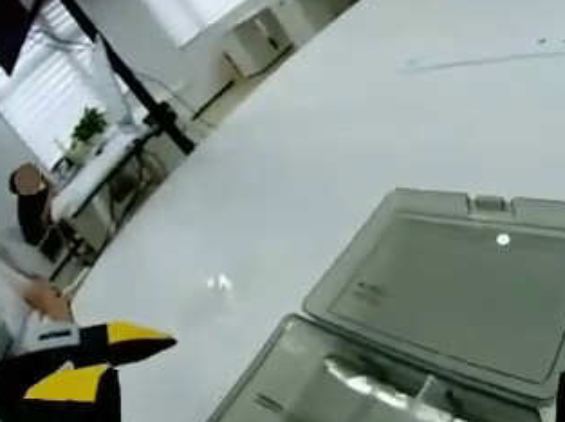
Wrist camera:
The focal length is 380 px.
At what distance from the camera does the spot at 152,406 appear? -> It's roughly 12.3 inches from the lens.
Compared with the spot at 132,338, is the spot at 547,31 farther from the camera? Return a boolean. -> True
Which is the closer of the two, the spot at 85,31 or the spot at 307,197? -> Looks like the spot at 307,197.
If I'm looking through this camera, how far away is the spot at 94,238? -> 100.0 inches from the camera.
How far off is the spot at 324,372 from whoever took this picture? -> Roughly 9.3 inches from the viewpoint.
